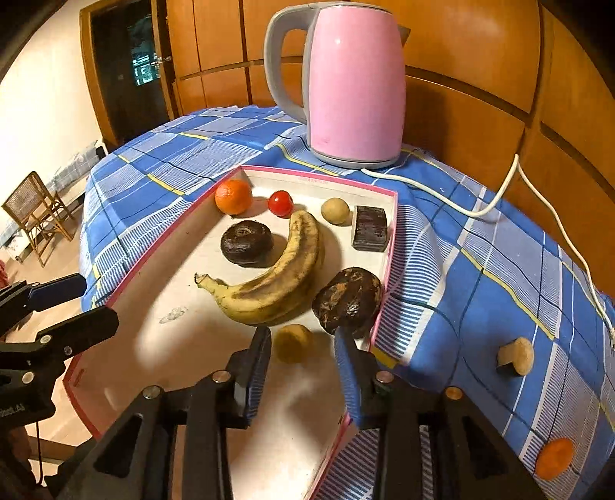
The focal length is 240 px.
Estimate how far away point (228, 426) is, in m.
0.061
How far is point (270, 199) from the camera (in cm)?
22.8
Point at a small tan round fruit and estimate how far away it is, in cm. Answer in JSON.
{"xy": [294, 342], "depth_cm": 14.0}
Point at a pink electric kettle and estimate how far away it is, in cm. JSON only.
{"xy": [342, 85], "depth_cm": 22.0}
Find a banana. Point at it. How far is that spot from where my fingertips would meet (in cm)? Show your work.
Where the fingertips would meet: pixel (304, 333), depth ≈ 12.9 cm
Banana: pixel (281, 277), depth ≈ 15.6 cm
Forward = object depth - fingertip depth = 15.6 - 12.9 = 2.7 cm
Right of the fingertips ≈ -1.5 cm
Down from the fingertips ≈ -3.0 cm
Straight-line distance = √(forward² + right² + down²) = √(2.7² + (-1.5)² + (-3.0)²) = 4.3 cm
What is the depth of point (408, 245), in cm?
19.5
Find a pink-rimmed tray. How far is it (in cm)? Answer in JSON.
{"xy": [389, 246], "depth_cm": 17.6}
